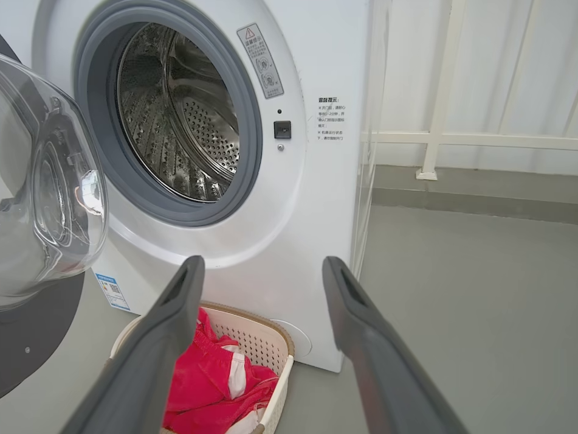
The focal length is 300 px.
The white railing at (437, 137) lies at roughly 120 cm from the camera.
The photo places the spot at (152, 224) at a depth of 55 cm.
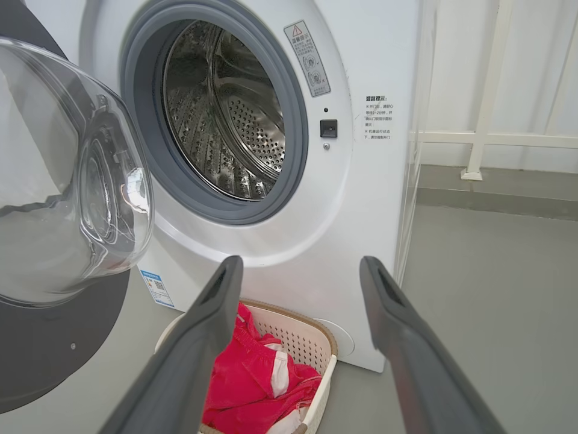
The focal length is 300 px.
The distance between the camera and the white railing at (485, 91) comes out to 103 cm.
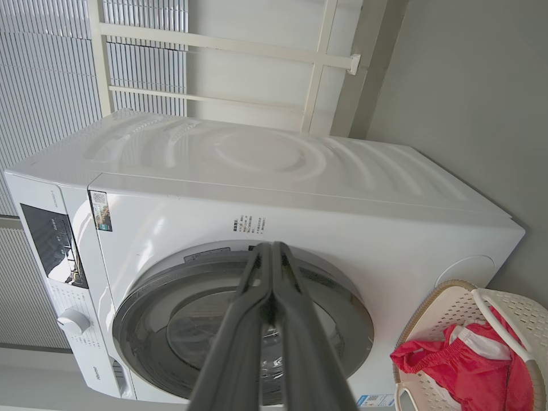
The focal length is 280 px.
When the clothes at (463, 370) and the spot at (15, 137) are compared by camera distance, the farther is the spot at (15, 137).
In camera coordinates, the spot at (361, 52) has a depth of 115 cm.
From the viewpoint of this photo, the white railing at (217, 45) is 112 cm away.
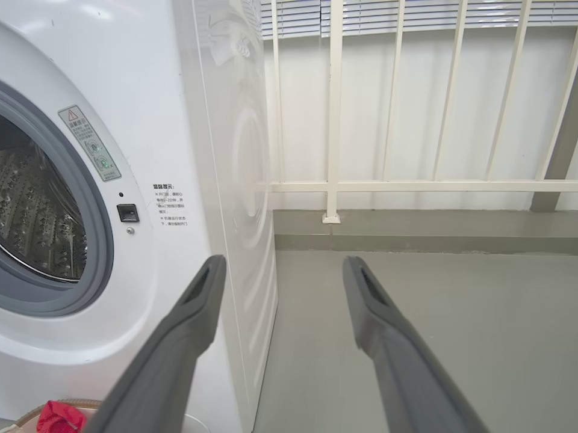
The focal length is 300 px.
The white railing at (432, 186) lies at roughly 122 cm from the camera.
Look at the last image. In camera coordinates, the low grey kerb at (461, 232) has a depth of 116 cm.
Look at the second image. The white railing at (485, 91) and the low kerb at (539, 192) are 40 cm apart.
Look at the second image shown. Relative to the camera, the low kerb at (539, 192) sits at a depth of 102 cm.
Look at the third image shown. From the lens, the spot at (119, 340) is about 47 cm away.
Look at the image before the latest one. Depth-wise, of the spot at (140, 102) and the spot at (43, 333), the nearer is the spot at (140, 102).
